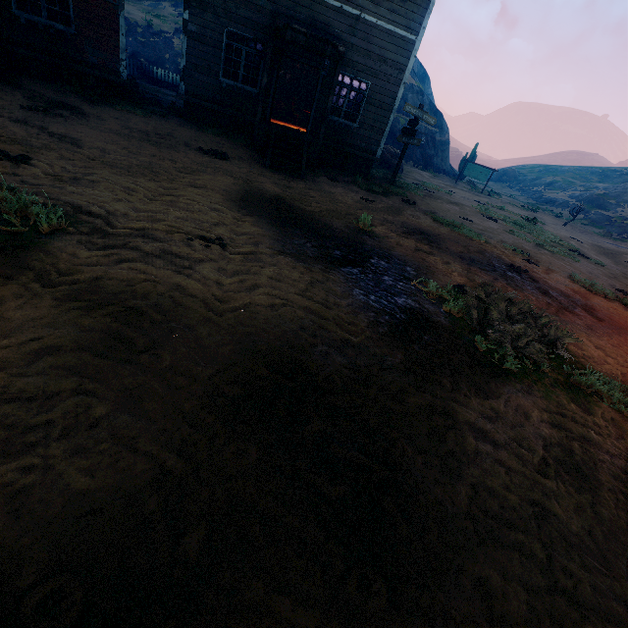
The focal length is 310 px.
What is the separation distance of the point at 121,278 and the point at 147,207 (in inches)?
85.3

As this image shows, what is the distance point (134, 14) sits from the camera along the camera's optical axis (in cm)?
2572

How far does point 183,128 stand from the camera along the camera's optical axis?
10266 mm

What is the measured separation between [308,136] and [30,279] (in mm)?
12171

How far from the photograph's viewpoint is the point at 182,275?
3375 mm

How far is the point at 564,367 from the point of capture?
4.22 m

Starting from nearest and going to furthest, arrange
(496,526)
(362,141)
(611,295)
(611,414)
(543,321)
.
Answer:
(496,526) < (611,414) < (543,321) < (611,295) < (362,141)

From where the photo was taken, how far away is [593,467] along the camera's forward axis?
2836 millimetres

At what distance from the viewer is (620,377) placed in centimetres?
460

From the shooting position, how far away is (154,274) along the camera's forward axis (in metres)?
3.28

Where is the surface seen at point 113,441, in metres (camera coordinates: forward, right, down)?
(1.86, -1.19, 0.75)

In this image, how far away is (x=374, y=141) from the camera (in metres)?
13.1

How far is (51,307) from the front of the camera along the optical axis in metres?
2.51

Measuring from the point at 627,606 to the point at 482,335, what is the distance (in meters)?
2.85

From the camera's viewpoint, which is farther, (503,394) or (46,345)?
(503,394)

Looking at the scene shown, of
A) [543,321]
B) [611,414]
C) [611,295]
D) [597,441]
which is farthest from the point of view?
[611,295]

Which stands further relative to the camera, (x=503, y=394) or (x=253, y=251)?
(x=253, y=251)

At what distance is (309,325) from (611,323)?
7.41 metres

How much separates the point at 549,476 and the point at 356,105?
13.8 m

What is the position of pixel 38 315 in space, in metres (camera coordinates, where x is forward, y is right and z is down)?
(2.41, -2.11, 0.01)

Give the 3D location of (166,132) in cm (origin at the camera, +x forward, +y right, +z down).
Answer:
(922, -434, -532)

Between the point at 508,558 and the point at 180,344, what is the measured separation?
271 cm

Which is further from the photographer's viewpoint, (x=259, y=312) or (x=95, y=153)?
(x=95, y=153)
